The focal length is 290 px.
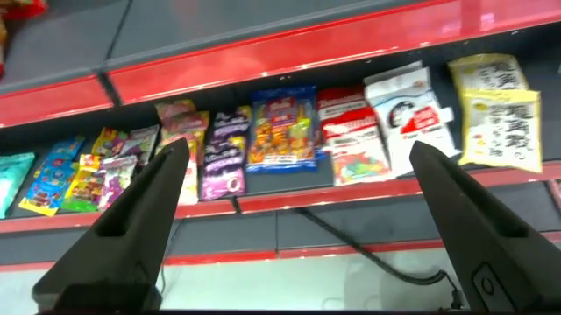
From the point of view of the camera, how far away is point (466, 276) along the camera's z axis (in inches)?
3.50

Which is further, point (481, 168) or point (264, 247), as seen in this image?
point (264, 247)

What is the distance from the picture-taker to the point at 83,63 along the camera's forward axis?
33.5cm

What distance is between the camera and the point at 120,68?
0.32 meters

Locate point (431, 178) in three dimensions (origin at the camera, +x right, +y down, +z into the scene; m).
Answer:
(0.057, 0.006, 0.108)

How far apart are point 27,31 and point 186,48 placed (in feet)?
1.01

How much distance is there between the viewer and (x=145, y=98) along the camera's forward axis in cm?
33.4

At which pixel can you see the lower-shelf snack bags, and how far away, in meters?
[280,127], 0.698 meters

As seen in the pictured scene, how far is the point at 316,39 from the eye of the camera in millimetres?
281

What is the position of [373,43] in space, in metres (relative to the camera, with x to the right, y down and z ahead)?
(0.091, -0.117, 0.279)

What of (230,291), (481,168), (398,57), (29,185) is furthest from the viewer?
(230,291)

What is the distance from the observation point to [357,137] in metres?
0.63

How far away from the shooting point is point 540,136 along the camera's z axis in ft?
1.93

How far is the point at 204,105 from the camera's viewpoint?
2.686ft

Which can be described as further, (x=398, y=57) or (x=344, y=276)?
(x=344, y=276)

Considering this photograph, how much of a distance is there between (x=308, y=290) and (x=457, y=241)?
101.0 cm

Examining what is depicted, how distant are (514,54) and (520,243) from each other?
2.704 ft

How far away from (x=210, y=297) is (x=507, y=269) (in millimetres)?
1152
